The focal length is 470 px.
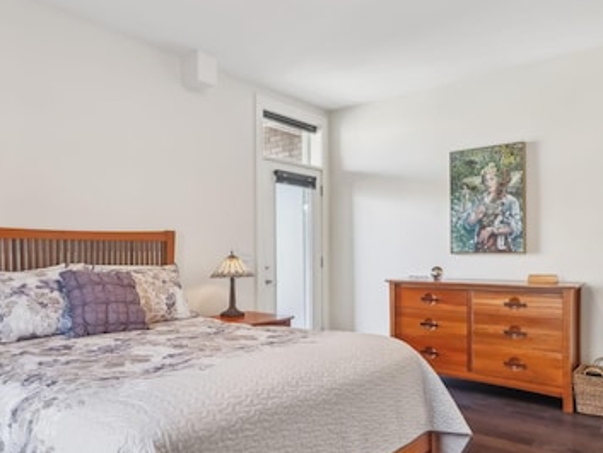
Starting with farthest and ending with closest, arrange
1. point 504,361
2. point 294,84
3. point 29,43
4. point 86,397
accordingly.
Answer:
point 294,84, point 504,361, point 29,43, point 86,397

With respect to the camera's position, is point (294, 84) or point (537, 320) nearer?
point (537, 320)

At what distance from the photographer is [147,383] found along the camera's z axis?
1370 millimetres

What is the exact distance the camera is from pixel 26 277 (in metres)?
2.42

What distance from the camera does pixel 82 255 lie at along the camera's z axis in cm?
303

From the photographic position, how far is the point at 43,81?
116 inches

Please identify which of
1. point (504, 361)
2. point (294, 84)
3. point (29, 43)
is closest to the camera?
point (29, 43)

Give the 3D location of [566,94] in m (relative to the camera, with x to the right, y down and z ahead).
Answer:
(2.05, -1.01, 3.77)

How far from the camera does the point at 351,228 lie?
4.98 meters

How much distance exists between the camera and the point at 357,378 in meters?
1.69

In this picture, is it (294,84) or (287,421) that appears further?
(294,84)

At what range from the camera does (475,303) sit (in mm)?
3626

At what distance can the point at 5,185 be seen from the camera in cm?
275

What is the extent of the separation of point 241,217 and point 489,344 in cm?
226

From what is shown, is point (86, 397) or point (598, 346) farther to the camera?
point (598, 346)

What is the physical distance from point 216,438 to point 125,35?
3079mm

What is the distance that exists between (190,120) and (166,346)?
2.24 meters

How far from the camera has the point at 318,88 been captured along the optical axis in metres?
4.49

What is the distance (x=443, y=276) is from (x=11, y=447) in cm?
364

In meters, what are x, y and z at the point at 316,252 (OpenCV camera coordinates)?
(0.16, 0.29, 4.97)

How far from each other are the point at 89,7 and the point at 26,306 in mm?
1920

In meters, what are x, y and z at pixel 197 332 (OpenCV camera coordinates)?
(-0.54, 0.56, 2.40)

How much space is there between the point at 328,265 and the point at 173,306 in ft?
8.06
